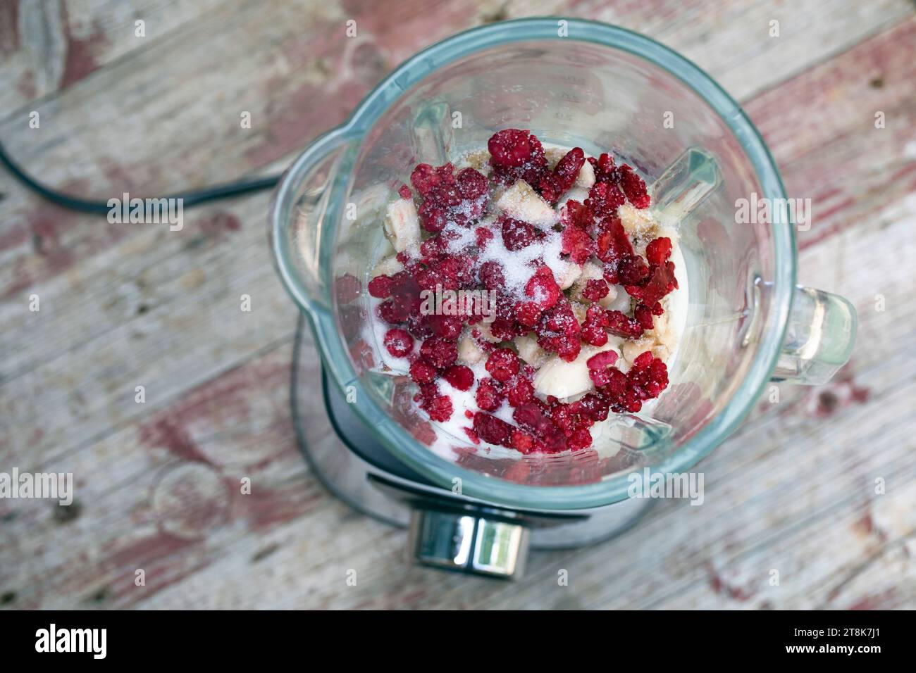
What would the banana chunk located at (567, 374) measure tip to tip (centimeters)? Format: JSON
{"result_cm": 3}

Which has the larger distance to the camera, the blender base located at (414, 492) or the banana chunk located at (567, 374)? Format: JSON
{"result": "blender base"}

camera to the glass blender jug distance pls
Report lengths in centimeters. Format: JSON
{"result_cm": 43}

